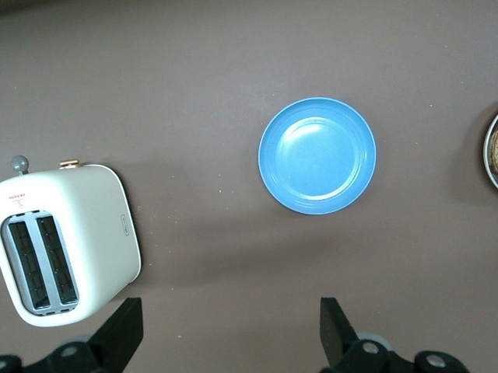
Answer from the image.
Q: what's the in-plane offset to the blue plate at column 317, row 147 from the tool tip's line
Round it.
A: 5 inches to the right / 4 inches up
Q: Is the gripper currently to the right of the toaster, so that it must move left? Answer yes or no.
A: Yes
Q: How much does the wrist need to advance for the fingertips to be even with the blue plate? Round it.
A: Around 15 inches
